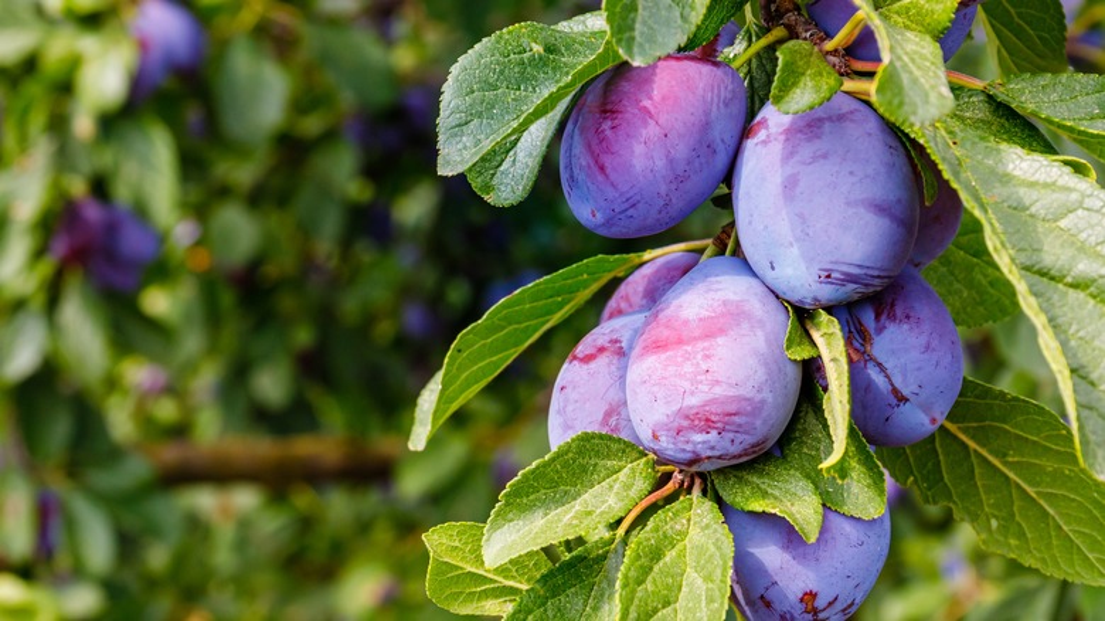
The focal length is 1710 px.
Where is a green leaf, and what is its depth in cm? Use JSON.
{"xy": [509, 335], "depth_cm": 42.3}
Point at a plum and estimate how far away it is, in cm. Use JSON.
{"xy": [823, 202], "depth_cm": 37.3}
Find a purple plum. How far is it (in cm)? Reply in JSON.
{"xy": [711, 370], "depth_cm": 37.1}
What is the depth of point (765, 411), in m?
0.370
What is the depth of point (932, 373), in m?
0.389
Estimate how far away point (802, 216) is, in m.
0.373
